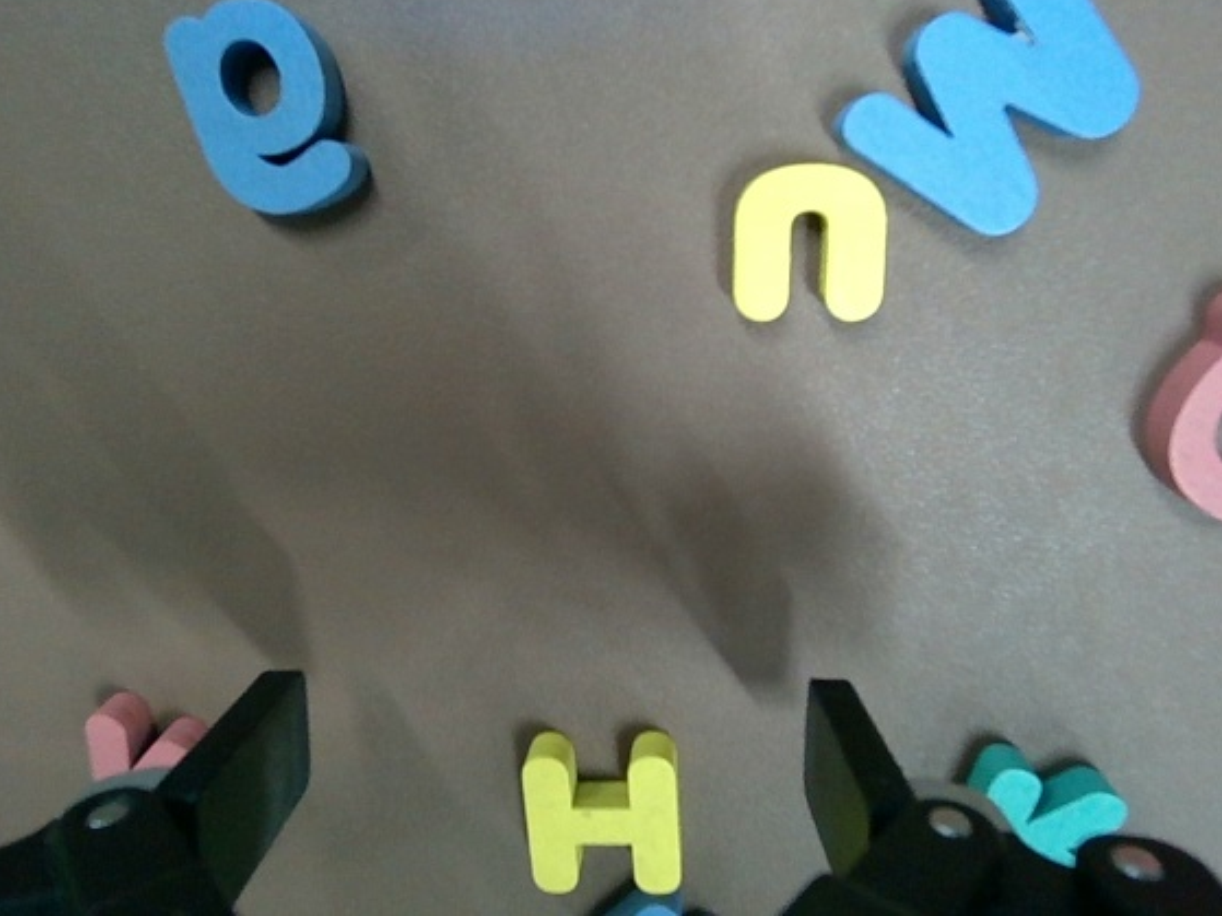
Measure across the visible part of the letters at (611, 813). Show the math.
Physical size ≈ 2.9 cm
Edges: (525, 813), (678, 813)
Size in the image = 678 − 525 = 153 px
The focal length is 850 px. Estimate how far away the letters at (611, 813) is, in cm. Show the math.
Distance = focal length × physical size / size in the image = 850 × 2.9 / 153 = 16.1 cm
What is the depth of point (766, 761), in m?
0.16
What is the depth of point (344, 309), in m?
0.15
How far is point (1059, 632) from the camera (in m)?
0.15
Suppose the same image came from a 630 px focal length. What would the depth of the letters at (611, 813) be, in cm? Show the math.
Distance = focal length × physical size / size in the image = 630 × 2.9 / 153 = 11.9 cm
